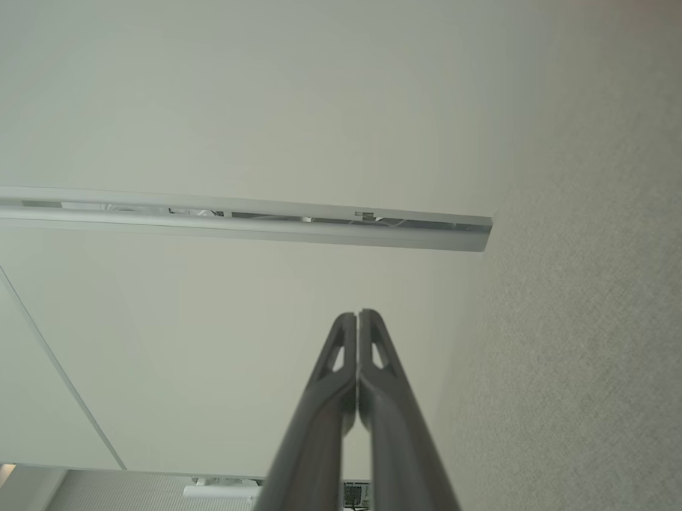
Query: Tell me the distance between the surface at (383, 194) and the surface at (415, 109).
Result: 6.0 inches
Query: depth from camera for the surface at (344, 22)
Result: 21.5 inches
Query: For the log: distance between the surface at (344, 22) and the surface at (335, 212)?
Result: 11.6 inches
